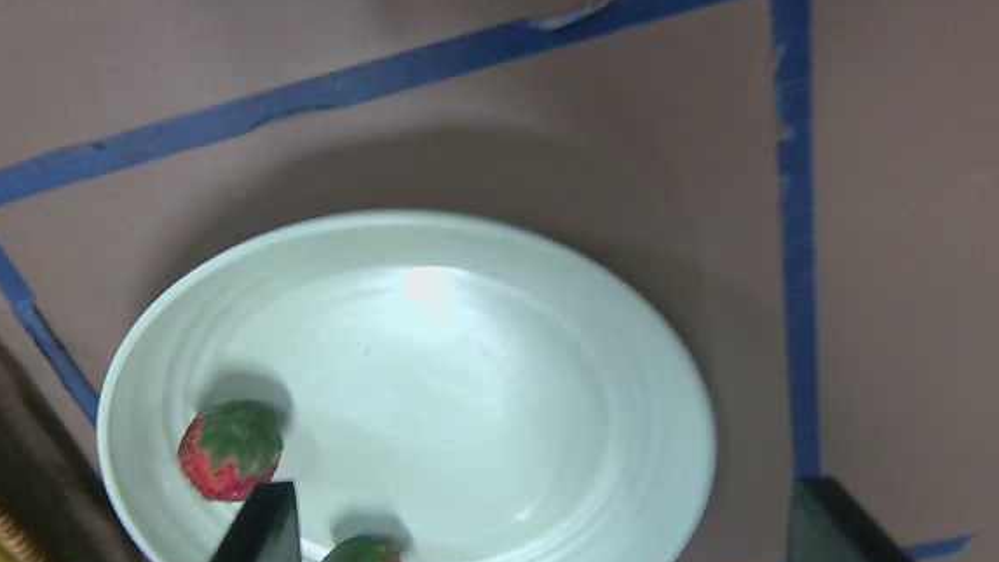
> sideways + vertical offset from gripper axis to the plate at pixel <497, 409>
Left: 0.9cm, down: 2.2cm.
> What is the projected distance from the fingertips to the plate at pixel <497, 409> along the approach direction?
11.1cm.
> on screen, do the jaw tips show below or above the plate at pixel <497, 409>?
Below.
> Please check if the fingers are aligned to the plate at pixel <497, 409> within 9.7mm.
No.
